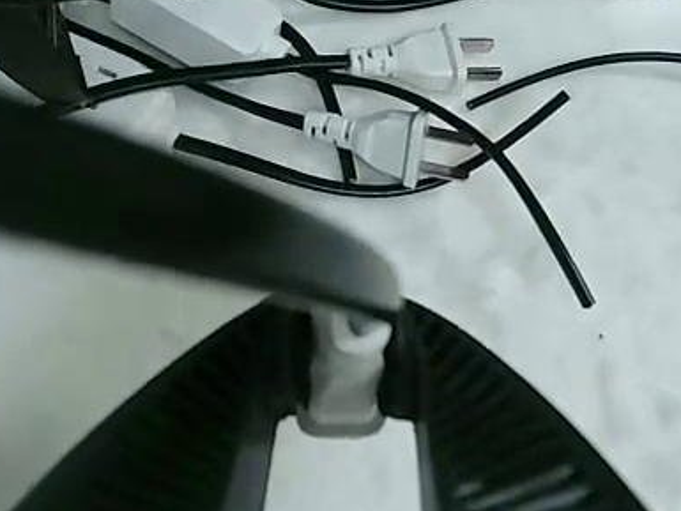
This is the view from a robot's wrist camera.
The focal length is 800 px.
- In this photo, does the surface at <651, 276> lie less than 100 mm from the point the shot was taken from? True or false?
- False.
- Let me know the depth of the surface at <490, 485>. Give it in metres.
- 0.092 m.
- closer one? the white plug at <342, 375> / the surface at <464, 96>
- The white plug at <342, 375>.
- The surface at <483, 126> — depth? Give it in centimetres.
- 26.8 cm.
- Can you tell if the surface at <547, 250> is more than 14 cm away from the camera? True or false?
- True.
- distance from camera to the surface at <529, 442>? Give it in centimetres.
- 9.8 cm.
